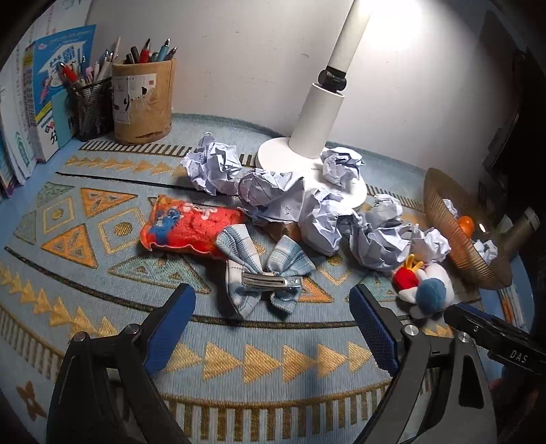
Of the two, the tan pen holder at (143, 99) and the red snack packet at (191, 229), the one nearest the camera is the red snack packet.
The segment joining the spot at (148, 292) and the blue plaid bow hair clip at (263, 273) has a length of 88 mm.
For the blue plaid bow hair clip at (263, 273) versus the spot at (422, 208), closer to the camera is the blue plaid bow hair clip at (263, 273).
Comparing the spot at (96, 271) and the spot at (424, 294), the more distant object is the spot at (424, 294).
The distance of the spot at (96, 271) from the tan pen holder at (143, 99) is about 213 mm.
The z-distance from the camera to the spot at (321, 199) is 168 mm.
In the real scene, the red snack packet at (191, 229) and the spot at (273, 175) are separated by 76 mm, point to point.
